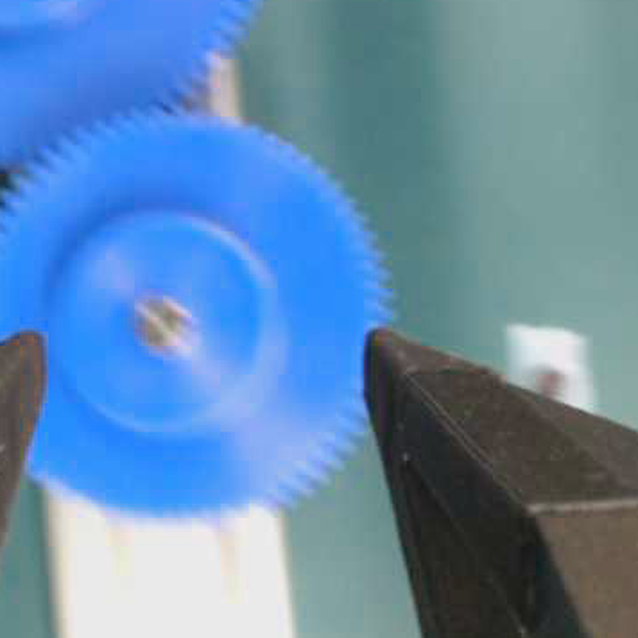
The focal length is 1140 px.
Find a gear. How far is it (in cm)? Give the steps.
Position in the image: (196, 273)
Edges: (128, 512), (218, 120)
Size in pixels = √((218 − 128)² + (512 − 120)²) = 402 px
Real size ≈ 9.3 cm
Distance = focal length × real size / size in pixels = 1140 × 9.3 / 402 = 26.4 cm
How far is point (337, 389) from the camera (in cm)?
25.5
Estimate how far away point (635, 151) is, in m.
0.310
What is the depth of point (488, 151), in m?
0.314
